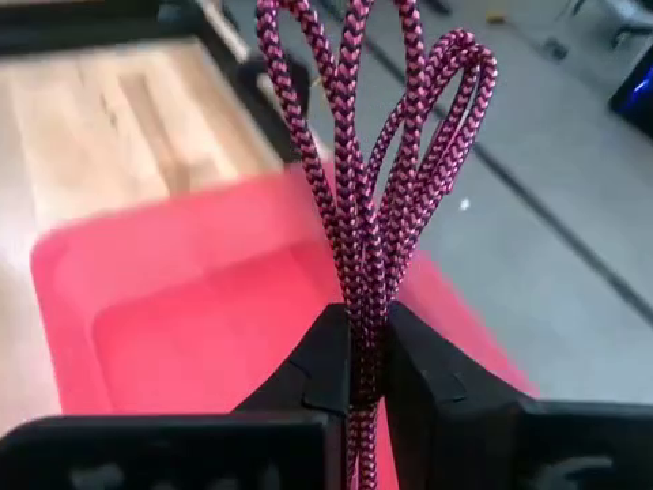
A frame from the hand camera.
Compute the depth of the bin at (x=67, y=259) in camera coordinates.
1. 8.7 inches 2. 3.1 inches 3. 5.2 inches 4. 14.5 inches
1.
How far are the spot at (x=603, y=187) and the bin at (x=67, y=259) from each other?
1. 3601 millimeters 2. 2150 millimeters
2.
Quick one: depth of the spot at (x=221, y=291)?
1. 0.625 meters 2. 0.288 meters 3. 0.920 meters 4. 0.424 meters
2.
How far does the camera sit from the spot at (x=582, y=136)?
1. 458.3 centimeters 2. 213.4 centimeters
2.
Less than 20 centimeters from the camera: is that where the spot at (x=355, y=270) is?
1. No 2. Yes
2.
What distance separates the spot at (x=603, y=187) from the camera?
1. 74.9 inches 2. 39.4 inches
1.
